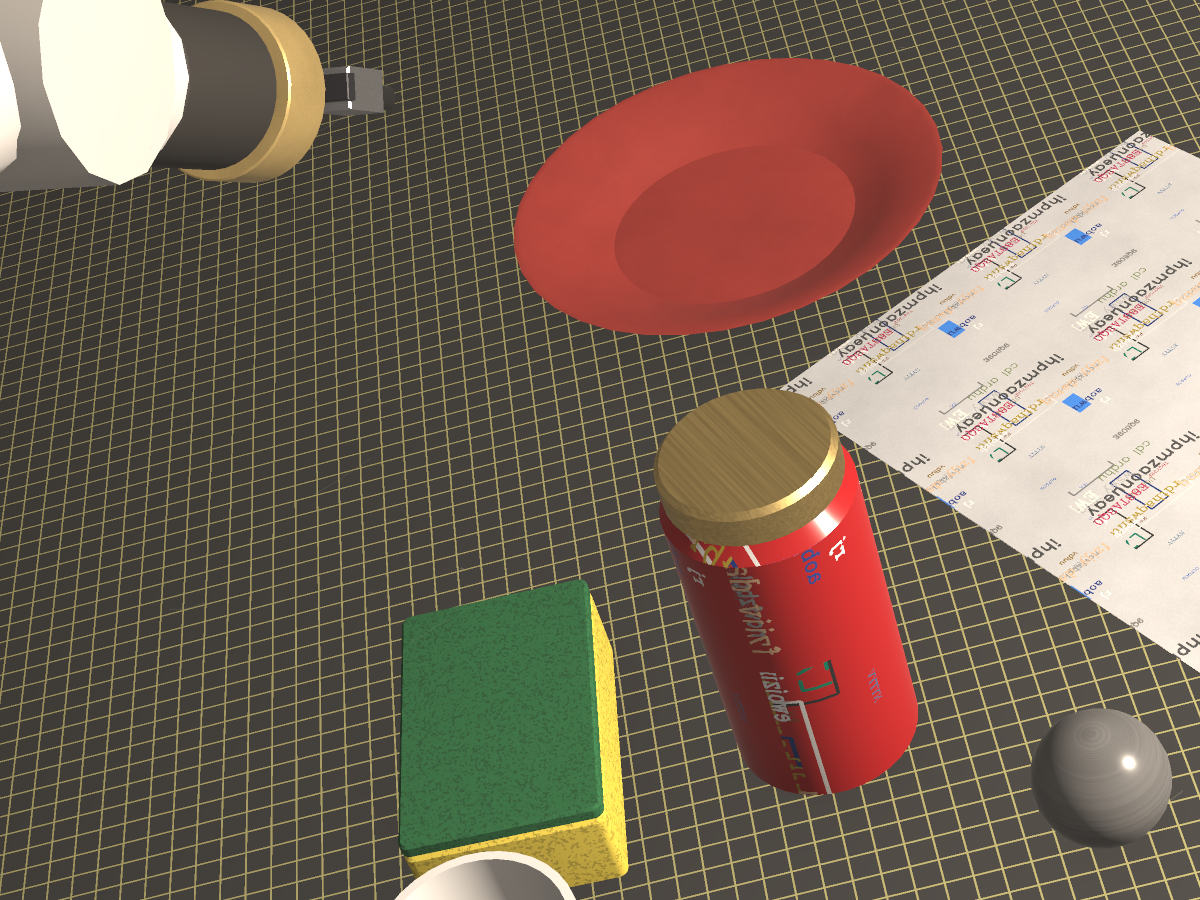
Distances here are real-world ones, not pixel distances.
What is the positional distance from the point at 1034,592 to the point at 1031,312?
15.6 cm

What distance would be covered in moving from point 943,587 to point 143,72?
346 mm

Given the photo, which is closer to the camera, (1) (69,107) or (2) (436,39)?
(1) (69,107)

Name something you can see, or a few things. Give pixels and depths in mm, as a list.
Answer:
- plate [728,196]: 1081 mm
- sponge [512,735]: 827 mm

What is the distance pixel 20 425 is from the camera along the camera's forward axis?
1.10 metres

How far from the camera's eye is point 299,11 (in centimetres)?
131.4

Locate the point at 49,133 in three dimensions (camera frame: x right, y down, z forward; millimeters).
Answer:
(-186, -107, 803)

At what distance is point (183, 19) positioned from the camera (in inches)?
35.92

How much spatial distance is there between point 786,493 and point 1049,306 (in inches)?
11.21

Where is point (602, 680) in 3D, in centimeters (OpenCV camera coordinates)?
(0.1, 8.3, 85.7)

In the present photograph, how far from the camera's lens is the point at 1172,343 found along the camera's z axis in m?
0.94

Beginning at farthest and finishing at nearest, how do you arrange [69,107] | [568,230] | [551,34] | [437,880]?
1. [551,34]
2. [568,230]
3. [69,107]
4. [437,880]

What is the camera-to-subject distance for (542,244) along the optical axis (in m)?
1.07

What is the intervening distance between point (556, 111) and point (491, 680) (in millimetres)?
412

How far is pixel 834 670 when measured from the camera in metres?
0.78

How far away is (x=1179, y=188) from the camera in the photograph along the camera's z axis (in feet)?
3.31

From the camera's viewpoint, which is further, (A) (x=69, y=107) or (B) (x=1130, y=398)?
(B) (x=1130, y=398)

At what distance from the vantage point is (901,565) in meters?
0.89
